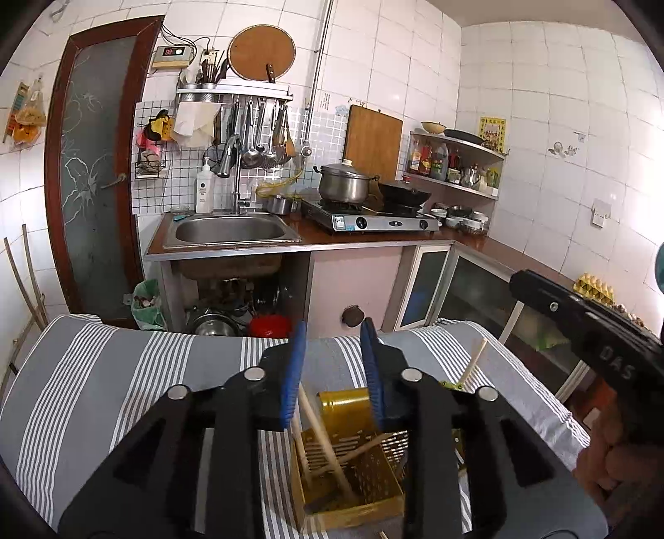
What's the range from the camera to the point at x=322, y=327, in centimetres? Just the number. 122.4
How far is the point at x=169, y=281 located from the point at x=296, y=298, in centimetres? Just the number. 55.2
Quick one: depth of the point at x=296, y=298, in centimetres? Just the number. 112.8
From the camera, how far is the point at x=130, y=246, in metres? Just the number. 1.067
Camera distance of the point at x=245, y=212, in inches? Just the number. 47.9
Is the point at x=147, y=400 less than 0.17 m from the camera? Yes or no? no
